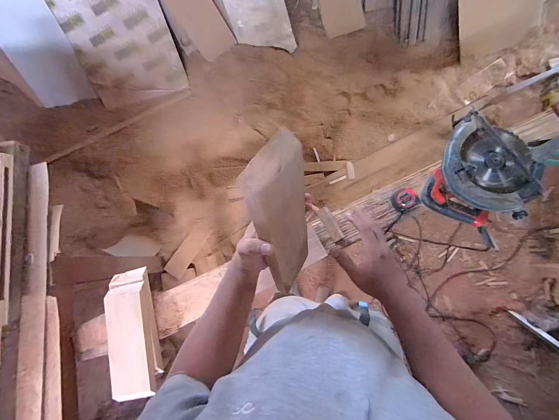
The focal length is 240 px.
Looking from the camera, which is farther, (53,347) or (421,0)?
(421,0)

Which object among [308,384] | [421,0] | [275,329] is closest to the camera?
[308,384]

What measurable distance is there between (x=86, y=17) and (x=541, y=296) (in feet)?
10.322

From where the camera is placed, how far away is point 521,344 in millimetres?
1395

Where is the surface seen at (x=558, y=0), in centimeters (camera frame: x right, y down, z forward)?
(186.3, -139.7, 162.5)

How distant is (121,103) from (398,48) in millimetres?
1928

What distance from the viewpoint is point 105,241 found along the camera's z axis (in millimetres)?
1636

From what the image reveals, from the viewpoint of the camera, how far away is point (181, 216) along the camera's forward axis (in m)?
1.595

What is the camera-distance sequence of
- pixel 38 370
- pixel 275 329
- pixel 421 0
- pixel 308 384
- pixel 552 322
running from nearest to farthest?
pixel 308 384, pixel 275 329, pixel 38 370, pixel 552 322, pixel 421 0

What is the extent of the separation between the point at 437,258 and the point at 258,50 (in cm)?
176.6

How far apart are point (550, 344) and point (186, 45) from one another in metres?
2.769

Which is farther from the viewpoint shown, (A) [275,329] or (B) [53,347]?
(B) [53,347]

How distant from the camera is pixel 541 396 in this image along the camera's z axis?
1.336 meters

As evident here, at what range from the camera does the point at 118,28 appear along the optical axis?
1.469 meters

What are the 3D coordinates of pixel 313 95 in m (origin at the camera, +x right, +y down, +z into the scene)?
(0.220, -0.743, 1.575)

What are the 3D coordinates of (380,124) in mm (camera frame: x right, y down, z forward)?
(664, -561, 1603)

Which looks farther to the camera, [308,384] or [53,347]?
[53,347]

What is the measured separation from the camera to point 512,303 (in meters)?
1.451

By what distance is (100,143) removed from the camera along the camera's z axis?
1643mm

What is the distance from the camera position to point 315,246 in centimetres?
74.6

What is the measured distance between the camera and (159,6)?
1.460 meters

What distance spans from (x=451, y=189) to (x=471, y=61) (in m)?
1.728

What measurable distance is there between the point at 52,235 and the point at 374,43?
6.663ft
